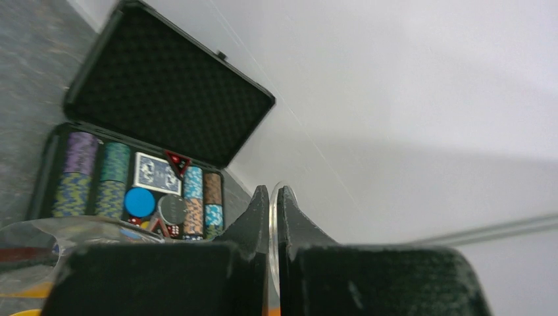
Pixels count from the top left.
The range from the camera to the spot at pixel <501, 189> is 65.3 cm.
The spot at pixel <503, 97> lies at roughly 53.5 cm from the camera.
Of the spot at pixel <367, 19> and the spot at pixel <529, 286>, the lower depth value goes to the spot at pixel <367, 19>.
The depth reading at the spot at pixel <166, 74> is 48.5 cm.
